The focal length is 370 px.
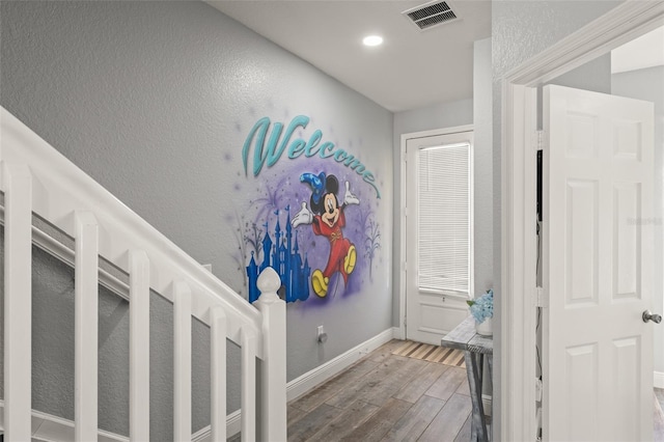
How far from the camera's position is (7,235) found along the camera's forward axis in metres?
0.62

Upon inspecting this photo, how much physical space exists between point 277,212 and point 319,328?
1.14m

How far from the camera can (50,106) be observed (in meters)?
1.57

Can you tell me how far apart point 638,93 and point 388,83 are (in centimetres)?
209

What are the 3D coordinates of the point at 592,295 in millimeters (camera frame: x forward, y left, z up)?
(1743, -1215, -345)

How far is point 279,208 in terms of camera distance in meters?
2.79

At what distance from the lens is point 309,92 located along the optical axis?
311 cm

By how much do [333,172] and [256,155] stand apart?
99 cm

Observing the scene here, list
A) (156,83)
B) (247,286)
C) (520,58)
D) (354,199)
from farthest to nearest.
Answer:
1. (354,199)
2. (247,286)
3. (156,83)
4. (520,58)

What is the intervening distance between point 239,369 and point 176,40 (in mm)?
1997

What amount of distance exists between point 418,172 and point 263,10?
102 inches

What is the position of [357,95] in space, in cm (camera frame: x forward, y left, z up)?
(380, -26, 127)

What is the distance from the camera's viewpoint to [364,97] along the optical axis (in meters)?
3.91

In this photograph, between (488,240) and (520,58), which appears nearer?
(520,58)

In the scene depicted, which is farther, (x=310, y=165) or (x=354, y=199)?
(x=354, y=199)

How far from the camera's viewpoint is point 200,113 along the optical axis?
7.23ft

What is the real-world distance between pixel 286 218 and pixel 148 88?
1287 millimetres

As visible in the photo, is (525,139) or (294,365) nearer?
(525,139)

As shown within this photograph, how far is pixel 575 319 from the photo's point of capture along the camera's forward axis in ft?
5.59

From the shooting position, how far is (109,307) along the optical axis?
175 centimetres

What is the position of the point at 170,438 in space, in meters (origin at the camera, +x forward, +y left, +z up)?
(2.04, 0.88, -1.19)

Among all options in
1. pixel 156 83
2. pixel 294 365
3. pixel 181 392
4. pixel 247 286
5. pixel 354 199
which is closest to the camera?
pixel 181 392

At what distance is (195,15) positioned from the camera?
218 cm
